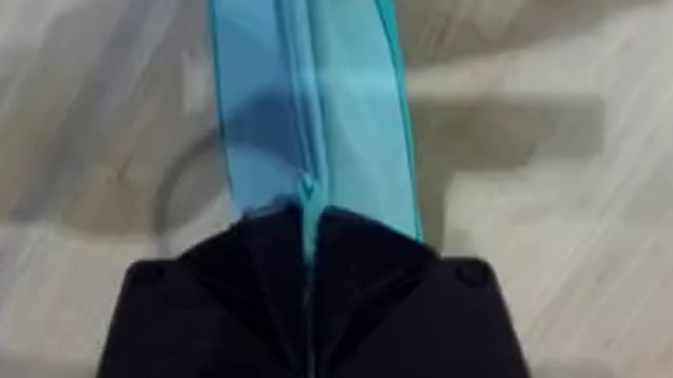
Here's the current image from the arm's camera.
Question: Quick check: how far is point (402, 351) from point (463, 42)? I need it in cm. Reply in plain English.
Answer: approx 20.0 centimetres

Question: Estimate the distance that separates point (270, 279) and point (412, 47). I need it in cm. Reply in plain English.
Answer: approx 17.7 centimetres

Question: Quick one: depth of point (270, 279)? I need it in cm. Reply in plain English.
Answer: The depth is 16.4 centimetres.

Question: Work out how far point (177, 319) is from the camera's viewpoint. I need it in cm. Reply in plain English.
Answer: 15.1 centimetres or so.

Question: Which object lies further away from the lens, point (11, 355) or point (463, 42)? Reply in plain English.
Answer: Point (11, 355), by depth.

